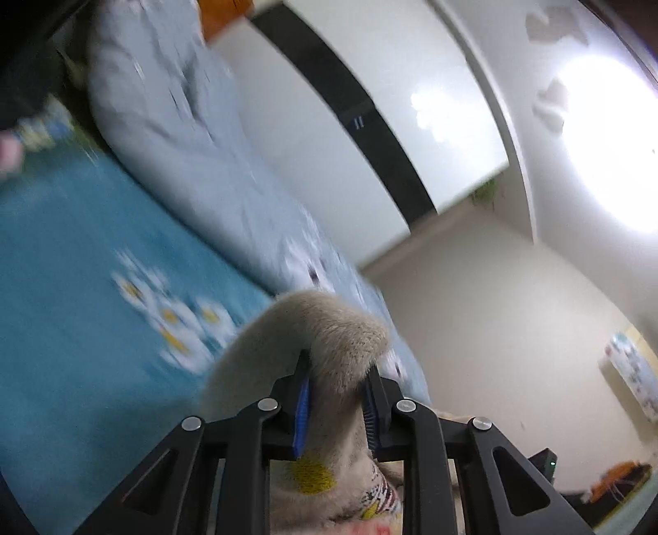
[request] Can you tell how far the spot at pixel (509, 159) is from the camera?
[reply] 68.3 inches
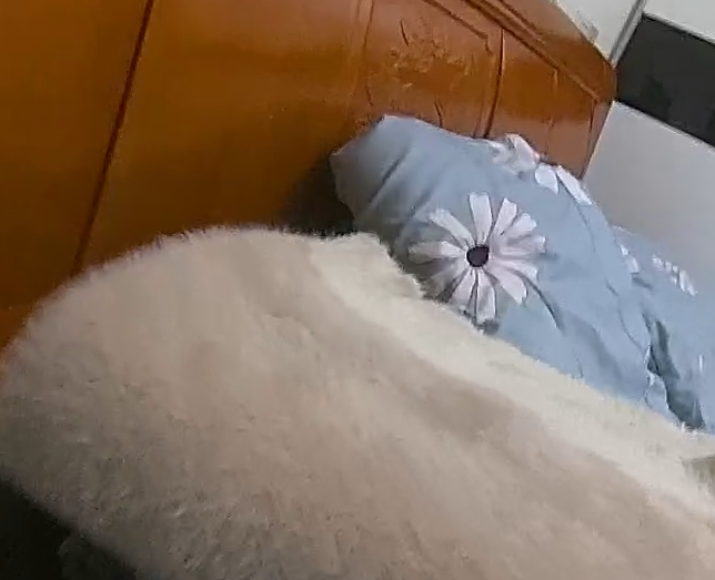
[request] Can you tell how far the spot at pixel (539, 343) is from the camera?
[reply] 25.0 inches
